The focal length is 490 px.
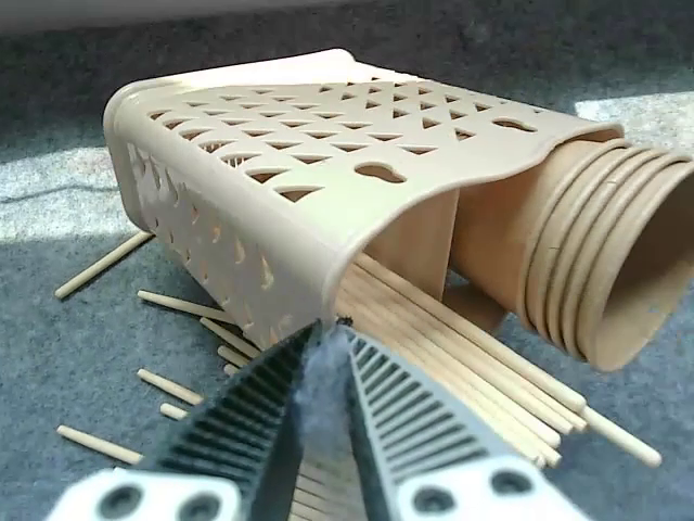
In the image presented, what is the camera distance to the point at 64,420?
268 mm

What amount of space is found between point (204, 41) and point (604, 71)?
29.8 cm

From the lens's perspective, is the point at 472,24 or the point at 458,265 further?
the point at 472,24

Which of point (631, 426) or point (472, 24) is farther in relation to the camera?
point (472, 24)

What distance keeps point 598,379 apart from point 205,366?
223 millimetres

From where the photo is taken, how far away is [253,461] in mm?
87

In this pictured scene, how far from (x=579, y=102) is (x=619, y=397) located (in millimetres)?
204

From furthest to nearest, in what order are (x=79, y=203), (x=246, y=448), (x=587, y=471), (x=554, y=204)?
1. (x=79, y=203)
2. (x=587, y=471)
3. (x=554, y=204)
4. (x=246, y=448)

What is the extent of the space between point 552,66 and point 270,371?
34.6cm

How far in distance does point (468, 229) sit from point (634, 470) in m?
0.167

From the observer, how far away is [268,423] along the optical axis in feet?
0.317

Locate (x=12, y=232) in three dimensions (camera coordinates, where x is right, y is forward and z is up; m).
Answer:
(-0.212, 0.311, 0.018)

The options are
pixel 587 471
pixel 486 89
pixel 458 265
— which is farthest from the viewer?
pixel 486 89

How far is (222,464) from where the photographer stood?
86mm

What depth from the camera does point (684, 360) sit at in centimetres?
28.2

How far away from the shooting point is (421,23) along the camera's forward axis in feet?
1.239

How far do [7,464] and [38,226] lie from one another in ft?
0.463

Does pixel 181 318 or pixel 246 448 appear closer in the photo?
pixel 246 448

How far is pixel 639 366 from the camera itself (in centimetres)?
28.1

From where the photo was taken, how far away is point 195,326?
0.288 m

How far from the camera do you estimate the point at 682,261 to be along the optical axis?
0.202m

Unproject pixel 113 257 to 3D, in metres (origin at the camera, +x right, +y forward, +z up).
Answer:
(-0.145, 0.304, 0.002)

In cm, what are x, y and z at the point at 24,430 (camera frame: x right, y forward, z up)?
(-17.5, 26.6, -9.2)
